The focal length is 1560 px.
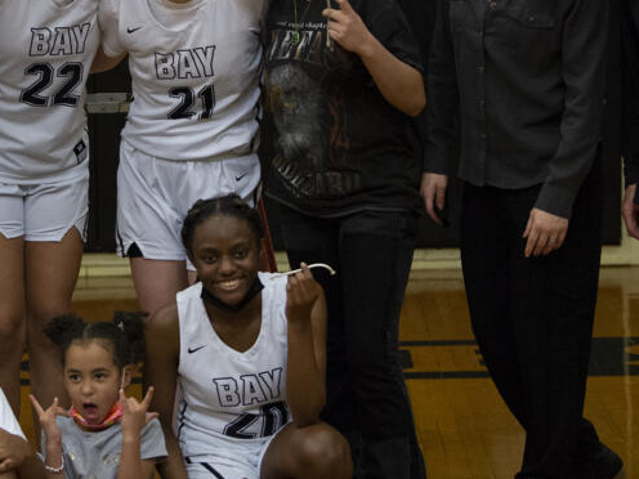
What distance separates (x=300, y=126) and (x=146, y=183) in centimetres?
44

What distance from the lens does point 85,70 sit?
4.14 meters

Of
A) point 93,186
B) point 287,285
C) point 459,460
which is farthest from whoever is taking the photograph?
point 93,186

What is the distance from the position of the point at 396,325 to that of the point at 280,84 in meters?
0.67

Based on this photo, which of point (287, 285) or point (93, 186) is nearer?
point (287, 285)

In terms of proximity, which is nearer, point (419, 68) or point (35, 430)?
point (419, 68)

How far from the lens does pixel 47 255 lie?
13.6 ft

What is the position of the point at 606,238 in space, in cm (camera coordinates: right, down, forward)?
(150, -1, 844)

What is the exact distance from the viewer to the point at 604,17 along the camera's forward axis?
3821 millimetres

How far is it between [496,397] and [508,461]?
85 cm

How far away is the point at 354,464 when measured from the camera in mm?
4128

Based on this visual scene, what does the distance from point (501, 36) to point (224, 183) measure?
2.57 ft

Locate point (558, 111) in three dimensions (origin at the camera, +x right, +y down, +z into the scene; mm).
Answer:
(573, -311, 3837)

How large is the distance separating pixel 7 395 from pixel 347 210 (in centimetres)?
109

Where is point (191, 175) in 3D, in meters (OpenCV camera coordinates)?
(-0.33, -0.16, 3.98)

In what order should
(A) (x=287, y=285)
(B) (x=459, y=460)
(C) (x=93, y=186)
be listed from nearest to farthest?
(A) (x=287, y=285), (B) (x=459, y=460), (C) (x=93, y=186)

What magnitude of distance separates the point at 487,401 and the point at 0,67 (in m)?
2.45

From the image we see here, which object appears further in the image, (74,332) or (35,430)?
(35,430)

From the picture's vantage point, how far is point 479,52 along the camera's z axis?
388 centimetres

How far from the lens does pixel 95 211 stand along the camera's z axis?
26.7ft

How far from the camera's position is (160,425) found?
3.76m

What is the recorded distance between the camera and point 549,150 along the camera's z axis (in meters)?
3.83

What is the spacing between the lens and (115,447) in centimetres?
373
